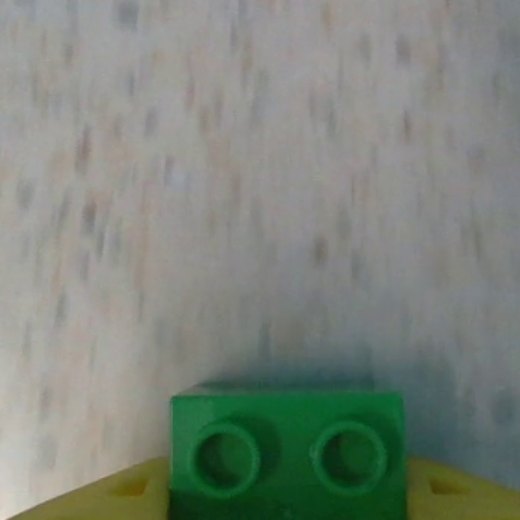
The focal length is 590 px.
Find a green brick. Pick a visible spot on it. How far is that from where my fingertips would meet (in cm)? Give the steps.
Where the fingertips would meet: at (290, 490), depth ≈ 9.3 cm
Green brick: at (287, 480), depth ≈ 7.4 cm
Ahead = object depth − fingertip depth = 7.4 − 9.3 = -1.9 cm
Right of the fingertips ≈ -0.1 cm
Down from the fingertips ≈ -0.9 cm
Straight-line distance = √(ahead² + right² + down²) = √((-1.9)² + (-0.1)² + (-0.9)²) = 2.1 cm
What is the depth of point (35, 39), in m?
0.103
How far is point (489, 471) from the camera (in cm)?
9.9
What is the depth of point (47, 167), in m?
0.102
